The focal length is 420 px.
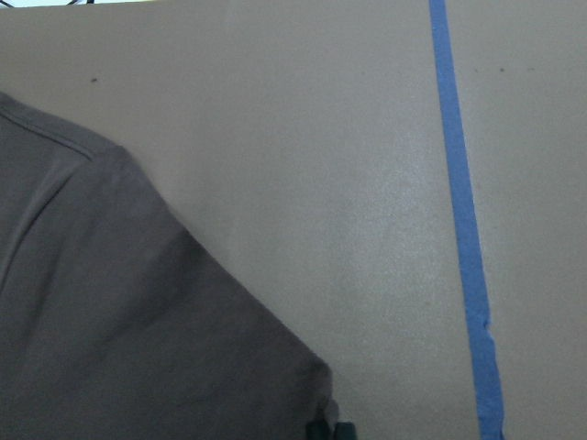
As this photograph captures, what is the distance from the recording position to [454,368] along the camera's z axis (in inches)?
6.70

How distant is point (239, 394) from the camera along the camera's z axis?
0.562ft

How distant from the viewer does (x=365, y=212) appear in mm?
208

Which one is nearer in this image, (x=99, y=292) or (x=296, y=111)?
(x=99, y=292)

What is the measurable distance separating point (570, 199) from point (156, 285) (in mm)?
200

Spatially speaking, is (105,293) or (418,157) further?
(418,157)

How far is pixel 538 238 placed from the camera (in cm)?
19.4

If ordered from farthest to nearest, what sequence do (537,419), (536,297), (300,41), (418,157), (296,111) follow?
(300,41), (296,111), (418,157), (536,297), (537,419)

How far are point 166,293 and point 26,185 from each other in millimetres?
109

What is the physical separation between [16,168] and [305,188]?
0.540 feet

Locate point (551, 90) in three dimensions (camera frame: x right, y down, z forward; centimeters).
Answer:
(14.3, -7.2, 23.6)

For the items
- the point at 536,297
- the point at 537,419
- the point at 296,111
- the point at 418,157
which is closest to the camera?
the point at 537,419

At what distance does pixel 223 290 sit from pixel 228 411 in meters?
0.051

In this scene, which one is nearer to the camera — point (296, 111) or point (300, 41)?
point (296, 111)

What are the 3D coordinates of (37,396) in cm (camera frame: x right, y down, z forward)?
(-10.8, 7.5, 17.7)

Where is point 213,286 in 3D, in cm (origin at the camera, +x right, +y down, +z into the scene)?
(-3.7, 3.1, 19.5)

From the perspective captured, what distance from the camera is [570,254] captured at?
18.9 cm

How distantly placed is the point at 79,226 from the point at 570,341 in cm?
23.0

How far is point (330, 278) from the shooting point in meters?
0.193

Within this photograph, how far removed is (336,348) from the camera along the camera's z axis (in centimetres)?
17.8

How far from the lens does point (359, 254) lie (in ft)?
0.648

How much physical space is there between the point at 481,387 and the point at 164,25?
0.938 feet

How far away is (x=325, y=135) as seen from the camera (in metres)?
0.234
